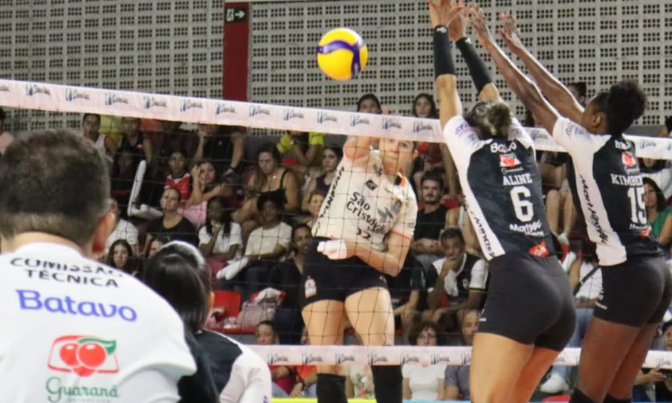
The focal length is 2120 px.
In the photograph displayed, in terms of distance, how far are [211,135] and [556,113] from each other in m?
7.42

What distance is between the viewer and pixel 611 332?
1033cm

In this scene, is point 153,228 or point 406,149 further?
point 153,228

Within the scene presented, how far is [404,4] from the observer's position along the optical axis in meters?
21.6

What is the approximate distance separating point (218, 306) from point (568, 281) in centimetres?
762

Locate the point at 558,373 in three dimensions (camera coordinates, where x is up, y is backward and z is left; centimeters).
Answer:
(-132, -1625, -170)

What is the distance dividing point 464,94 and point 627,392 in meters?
11.0

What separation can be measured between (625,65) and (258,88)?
3860 millimetres

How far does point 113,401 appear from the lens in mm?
3478

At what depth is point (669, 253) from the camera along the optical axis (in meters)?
17.1

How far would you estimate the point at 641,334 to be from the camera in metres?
10.7

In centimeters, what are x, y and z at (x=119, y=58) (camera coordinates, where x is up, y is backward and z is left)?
(155, -2299, 235)

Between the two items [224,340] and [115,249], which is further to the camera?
[115,249]

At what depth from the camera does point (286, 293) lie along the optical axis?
1737 cm

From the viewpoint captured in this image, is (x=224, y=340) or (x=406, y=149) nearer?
(x=224, y=340)

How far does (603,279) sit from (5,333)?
7.59 m

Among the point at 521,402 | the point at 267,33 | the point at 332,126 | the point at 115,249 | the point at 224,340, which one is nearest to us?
the point at 224,340

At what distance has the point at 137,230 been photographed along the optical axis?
17949 mm

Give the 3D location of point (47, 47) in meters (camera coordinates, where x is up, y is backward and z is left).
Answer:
(1.68, -23.20, 3.15)

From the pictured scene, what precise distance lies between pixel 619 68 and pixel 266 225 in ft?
15.6

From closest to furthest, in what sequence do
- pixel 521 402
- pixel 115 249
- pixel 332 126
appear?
pixel 521 402 < pixel 332 126 < pixel 115 249

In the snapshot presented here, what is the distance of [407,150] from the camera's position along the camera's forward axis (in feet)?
40.4

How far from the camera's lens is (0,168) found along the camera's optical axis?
3.75m
